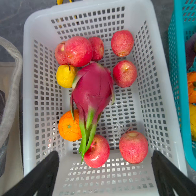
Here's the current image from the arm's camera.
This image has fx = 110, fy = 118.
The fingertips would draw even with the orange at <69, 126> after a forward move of 0.12 m.
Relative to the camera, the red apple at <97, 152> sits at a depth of 0.22 m.
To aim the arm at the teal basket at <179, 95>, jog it 0.13 m to the right and 0.00 m up.
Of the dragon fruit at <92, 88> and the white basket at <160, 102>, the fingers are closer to the dragon fruit.
